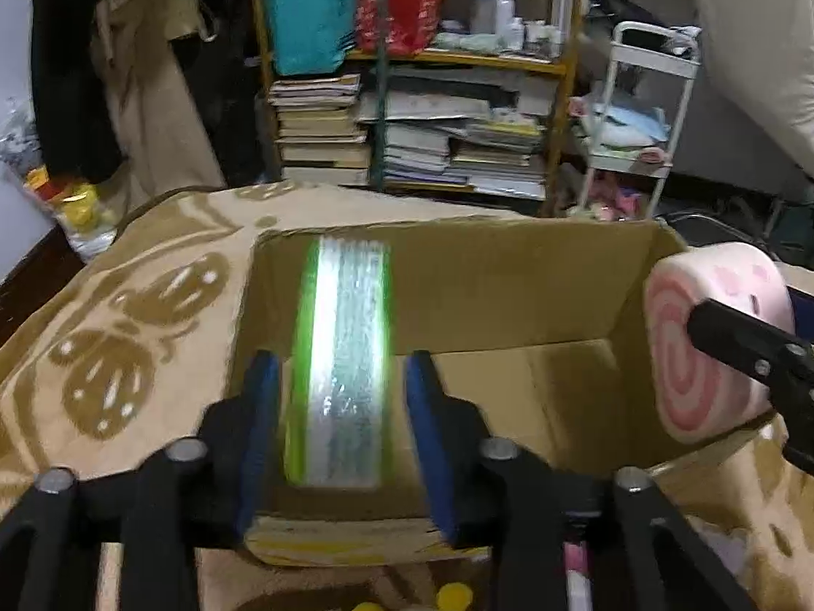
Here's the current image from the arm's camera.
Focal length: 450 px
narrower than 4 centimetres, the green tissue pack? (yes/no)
Yes
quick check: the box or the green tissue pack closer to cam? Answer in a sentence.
Comparing the box and the green tissue pack, the smaller distance from the camera belongs to the green tissue pack.
